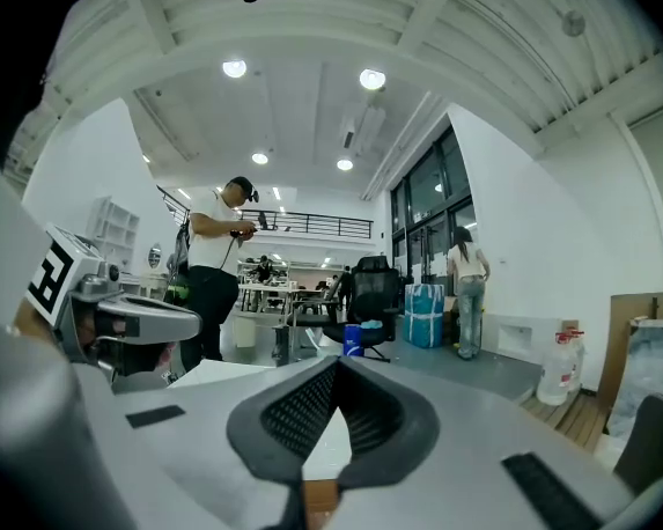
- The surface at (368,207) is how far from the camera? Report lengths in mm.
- The surface at (368,207) sits 6467 mm from the camera.
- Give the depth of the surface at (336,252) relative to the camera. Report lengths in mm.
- Relative to the camera, the surface at (336,252) sits at a depth of 6267 mm.
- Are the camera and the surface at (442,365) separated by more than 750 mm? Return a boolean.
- true
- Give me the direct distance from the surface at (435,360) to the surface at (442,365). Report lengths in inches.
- From the surface at (435,360) to the surface at (442,365) it is 4.9 in.
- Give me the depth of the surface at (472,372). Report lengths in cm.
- Looking through the camera, the surface at (472,372) is about 121.2 cm away.
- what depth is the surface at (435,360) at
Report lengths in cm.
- Measured from the camera, the surface at (435,360) is 159.2 cm away.
